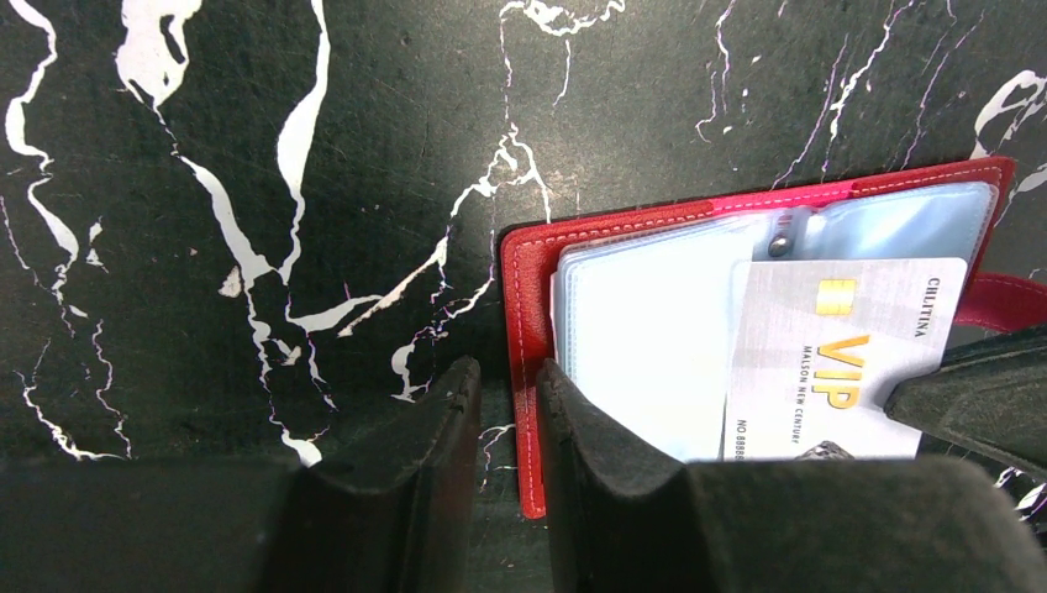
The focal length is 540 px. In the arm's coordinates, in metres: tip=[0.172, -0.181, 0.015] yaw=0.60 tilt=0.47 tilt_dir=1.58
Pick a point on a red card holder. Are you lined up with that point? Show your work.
Red card holder: at (532, 246)
Going straight down, the gripper lands at: (505, 365)
Gap right in the picture ~ 0.007 m
Gap up in the picture ~ 0.035 m
Picture right, in the arm's axes = (cos(yaw), sin(yaw)) = (cos(0.60), sin(0.60)) = (0.825, 0.565)
Picture up, in the arm's axes = (-sin(yaw), cos(yaw)) = (-0.565, 0.825)
Move = gap right * picture right + gap up * picture up = 0.007 * (0.825, 0.565) + 0.035 * (-0.565, 0.825) = (-0.014, 0.033) m
New position = tip + move = (0.172, -0.181) + (-0.014, 0.033) = (0.158, -0.148) m
Distance to move = sqrt((-0.014)**2 + 0.033**2) = 0.036 m
Lined up (within 0.02 m)? 0.036 >= 0.02, so no
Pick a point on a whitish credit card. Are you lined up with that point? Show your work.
Whitish credit card: at (845, 324)
Going straight down, the gripper lands at: (505, 365)
Gap right in the picture ~ 0.089 m
Gap up in the picture ~ 0.013 m
Picture right, in the arm's axes = (cos(yaw), sin(yaw)) = (cos(0.60), sin(0.60)) = (0.825, 0.565)
Picture up, in the arm's axes = (-sin(yaw), cos(yaw)) = (-0.565, 0.825)
Move = gap right * picture right + gap up * picture up = 0.089 * (0.825, 0.565) + 0.013 * (-0.565, 0.825) = (0.066, 0.061) m
New position = tip + move = (0.172, -0.181) + (0.066, 0.061) = (0.238, -0.120) m
Distance to move = sqrt(0.066**2 + 0.061**2) = 0.090 m
Lined up (within 0.02 m)? 0.090 >= 0.02, so no
